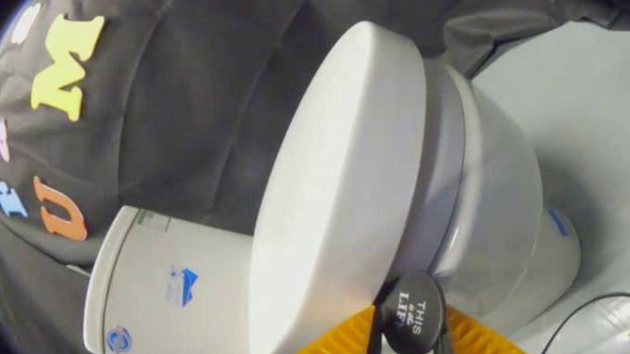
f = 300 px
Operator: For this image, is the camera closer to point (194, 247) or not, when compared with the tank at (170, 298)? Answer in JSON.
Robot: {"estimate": false}
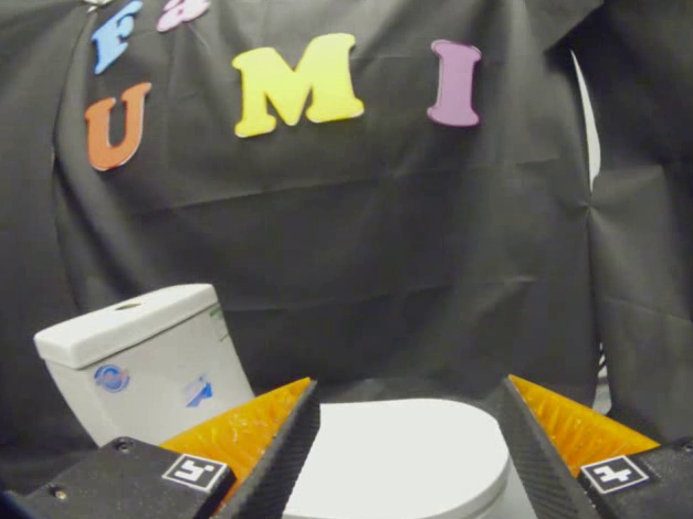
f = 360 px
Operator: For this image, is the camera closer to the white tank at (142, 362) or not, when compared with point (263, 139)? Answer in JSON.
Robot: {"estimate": true}
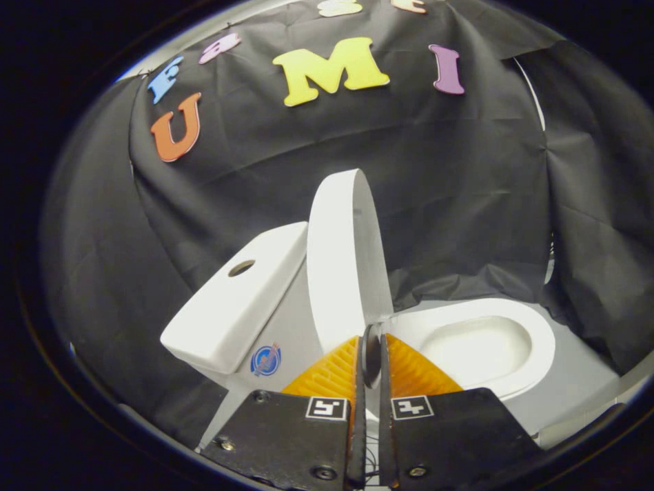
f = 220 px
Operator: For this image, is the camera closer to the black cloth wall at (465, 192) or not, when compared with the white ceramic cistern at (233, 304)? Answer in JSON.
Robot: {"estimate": false}
